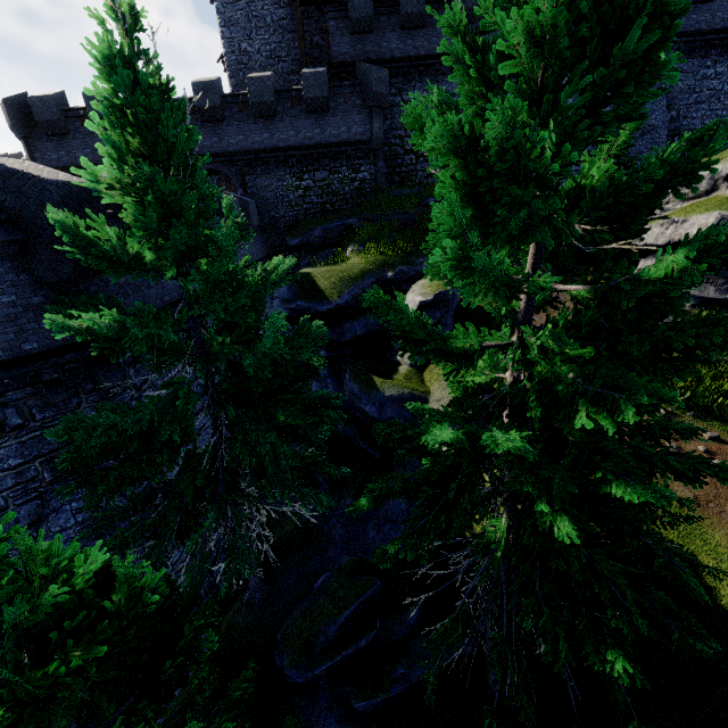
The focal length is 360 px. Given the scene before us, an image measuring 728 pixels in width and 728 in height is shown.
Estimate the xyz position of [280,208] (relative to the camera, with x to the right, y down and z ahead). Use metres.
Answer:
(-5.32, -9.87, 23.14)

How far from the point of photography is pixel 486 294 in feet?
13.1

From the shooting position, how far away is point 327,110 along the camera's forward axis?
20578mm

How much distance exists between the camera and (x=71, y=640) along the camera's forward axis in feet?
10.3

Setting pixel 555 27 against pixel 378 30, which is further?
pixel 378 30

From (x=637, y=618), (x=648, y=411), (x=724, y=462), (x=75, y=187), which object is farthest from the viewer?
(x=75, y=187)

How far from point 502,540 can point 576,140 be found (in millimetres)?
5355

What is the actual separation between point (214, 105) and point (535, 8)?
22.6 m

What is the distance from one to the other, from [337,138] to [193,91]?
8.03 meters

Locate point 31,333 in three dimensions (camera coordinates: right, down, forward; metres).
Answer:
(-6.68, -0.60, 7.30)

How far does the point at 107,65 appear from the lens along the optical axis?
5.50 m

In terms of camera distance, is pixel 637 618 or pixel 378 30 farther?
pixel 378 30

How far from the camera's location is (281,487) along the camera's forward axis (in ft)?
24.4

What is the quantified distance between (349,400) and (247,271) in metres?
8.11

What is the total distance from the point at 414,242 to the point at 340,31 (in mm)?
14532

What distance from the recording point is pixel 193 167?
6.32 meters

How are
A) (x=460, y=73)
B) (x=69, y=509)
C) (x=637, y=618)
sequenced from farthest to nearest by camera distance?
(x=69, y=509)
(x=460, y=73)
(x=637, y=618)

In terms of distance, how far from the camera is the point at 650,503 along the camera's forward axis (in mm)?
3223

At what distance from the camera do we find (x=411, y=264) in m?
16.6

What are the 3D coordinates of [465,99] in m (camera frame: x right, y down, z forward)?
(1.08, -2.80, 3.85)

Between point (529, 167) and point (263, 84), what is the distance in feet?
74.5

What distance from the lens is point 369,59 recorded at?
22.1 metres

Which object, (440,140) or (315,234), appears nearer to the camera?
(440,140)
